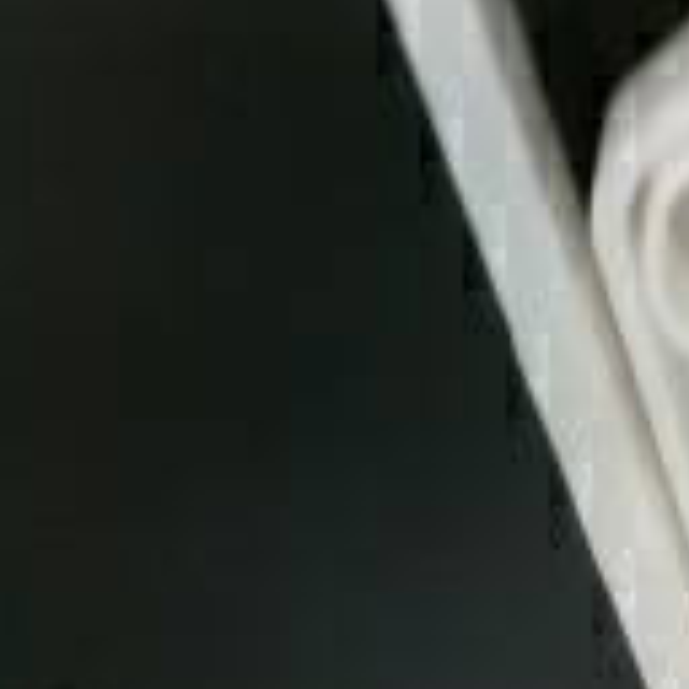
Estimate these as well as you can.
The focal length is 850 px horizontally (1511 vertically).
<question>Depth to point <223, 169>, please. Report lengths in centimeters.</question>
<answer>29.3 cm.</answer>
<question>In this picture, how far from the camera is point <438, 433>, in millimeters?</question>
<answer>289 mm.</answer>
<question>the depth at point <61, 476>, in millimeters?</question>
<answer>358 mm.</answer>
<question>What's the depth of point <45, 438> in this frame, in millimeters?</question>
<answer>356 mm.</answer>
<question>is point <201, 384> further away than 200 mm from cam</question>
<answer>Yes.</answer>
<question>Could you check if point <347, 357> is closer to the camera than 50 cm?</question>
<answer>Yes.</answer>
